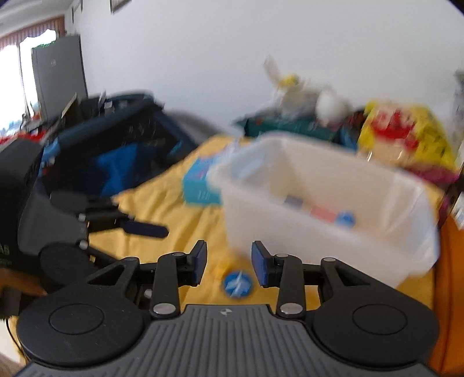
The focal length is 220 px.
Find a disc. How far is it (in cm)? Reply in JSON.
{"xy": [237, 284], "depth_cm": 26.8}
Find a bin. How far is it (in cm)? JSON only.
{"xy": [328, 200], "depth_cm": 33.5}
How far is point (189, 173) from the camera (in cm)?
40.8
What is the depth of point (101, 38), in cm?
106.6
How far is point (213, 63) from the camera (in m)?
0.762
